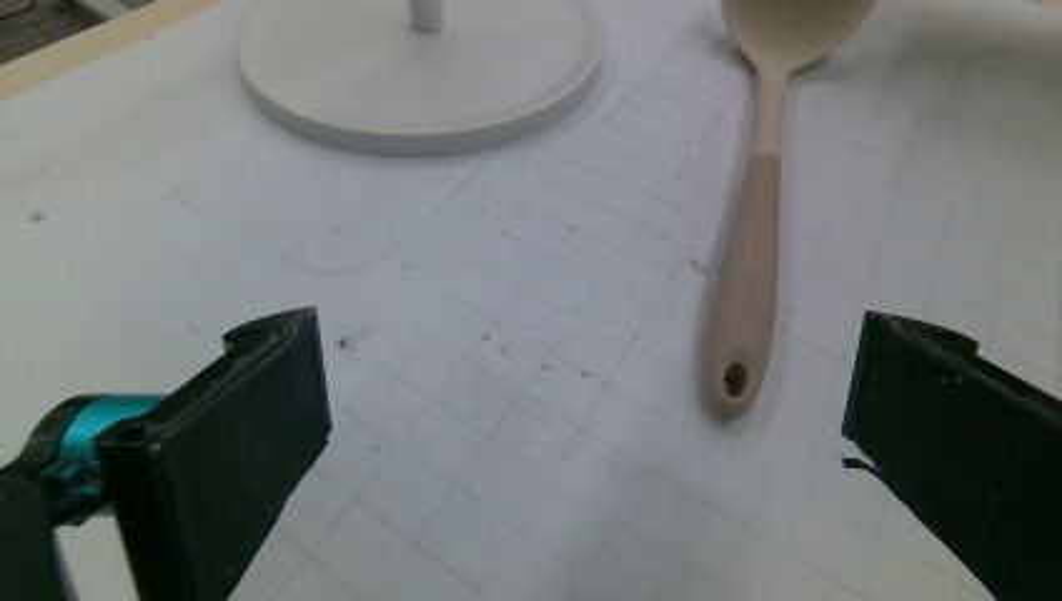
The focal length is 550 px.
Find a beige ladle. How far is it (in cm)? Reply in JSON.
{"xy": [787, 31], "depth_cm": 32.0}
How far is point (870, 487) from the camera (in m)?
0.176
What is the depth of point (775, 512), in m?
0.170
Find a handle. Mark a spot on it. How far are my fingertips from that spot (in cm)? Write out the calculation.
Where the fingertips would meet: pixel (577, 336), depth ≈ 11.4 cm
Handle: pixel (747, 286), depth ≈ 20.5 cm
Forward = object depth - fingertip depth = 20.5 - 11.4 = 9.1 cm
Right of the fingertips ≈ 7.2 cm
Down from the fingertips ≈ -1.3 cm
Total distance = √(forward² + right² + down²) = √(9.1² + 7.2² + (-1.3)²) = 11.7 cm
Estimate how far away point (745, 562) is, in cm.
16.1
